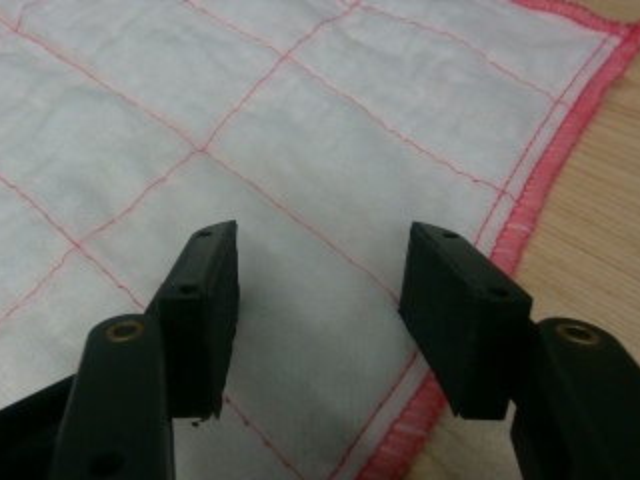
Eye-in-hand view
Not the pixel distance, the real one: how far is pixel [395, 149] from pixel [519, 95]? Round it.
about 0.05 metres

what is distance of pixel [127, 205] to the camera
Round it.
about 0.12 metres

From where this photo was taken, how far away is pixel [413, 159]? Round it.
about 0.14 metres

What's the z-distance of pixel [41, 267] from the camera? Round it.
about 0.11 metres

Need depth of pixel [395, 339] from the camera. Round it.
about 0.10 metres

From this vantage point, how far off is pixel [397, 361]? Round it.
about 0.10 metres

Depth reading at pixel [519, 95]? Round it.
about 0.15 metres

